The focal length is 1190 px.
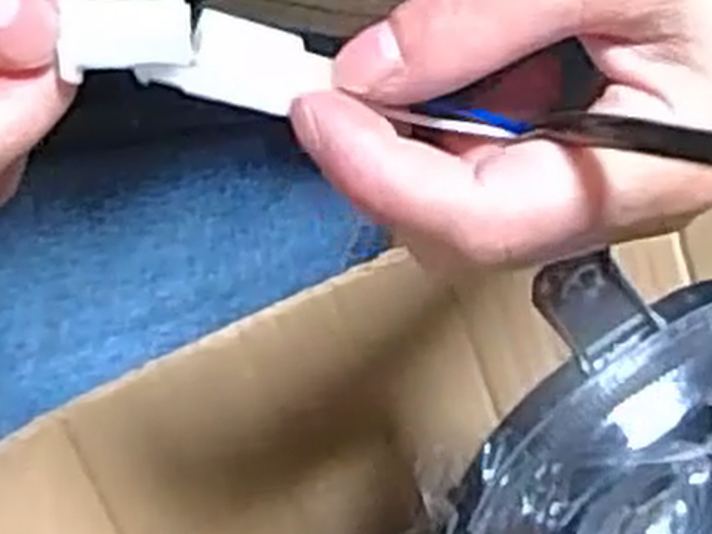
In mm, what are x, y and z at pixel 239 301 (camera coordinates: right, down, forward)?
(-38, 11, 395)

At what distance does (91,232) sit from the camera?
15.18 inches

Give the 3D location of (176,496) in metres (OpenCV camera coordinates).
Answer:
(-0.054, 0.070, 0.373)

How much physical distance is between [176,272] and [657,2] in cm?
23.2

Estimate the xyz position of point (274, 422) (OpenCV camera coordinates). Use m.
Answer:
(-0.025, 0.049, 0.378)

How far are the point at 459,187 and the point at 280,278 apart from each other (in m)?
0.219

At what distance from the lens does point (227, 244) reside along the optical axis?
1.294 ft

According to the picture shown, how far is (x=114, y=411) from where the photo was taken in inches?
14.20

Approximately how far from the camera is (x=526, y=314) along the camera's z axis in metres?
0.388

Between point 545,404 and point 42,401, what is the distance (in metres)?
0.176

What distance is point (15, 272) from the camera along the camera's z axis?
385mm

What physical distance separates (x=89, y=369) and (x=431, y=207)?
0.220 metres

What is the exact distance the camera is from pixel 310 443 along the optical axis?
1.254ft

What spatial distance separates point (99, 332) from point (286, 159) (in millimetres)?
83

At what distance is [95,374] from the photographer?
0.382m

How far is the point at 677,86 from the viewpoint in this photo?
0.612ft

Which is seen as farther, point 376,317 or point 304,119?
point 376,317

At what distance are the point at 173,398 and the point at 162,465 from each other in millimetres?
21

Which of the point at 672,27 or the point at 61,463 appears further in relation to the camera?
the point at 61,463

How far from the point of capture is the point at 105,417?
1.182ft
